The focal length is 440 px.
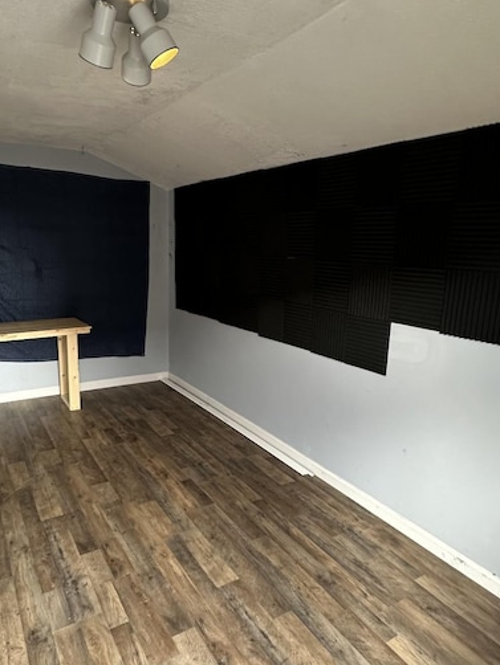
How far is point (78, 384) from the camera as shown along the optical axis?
398cm

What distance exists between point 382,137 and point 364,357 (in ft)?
3.85

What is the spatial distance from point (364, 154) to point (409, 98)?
580mm

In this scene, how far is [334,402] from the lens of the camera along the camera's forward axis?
2824 mm

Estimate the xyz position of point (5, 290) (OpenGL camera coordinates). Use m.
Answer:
(-2.18, 0.36, -3.79)

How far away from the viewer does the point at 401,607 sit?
193 centimetres

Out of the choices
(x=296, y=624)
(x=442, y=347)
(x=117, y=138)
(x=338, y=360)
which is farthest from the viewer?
(x=117, y=138)

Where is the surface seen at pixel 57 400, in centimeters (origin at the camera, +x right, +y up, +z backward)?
(-184, -66, -406)

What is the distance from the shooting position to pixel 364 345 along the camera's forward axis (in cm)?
259

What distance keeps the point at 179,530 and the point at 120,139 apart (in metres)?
2.84

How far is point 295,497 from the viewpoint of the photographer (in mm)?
2708

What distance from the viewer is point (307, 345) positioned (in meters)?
3.00

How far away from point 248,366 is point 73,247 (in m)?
2.02

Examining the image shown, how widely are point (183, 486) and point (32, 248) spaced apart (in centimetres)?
255

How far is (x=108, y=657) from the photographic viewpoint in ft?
5.17

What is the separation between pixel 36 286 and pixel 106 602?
295 cm

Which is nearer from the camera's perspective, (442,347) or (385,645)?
(385,645)

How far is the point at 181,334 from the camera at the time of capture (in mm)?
4526

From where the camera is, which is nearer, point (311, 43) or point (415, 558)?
point (311, 43)

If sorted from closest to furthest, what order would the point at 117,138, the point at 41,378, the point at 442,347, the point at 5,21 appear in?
the point at 5,21
the point at 442,347
the point at 117,138
the point at 41,378

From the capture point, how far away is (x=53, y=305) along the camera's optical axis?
13.3 ft

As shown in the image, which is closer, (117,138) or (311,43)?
(311,43)

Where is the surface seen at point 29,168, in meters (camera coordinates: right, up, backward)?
(-1.91, 1.41, -3.73)
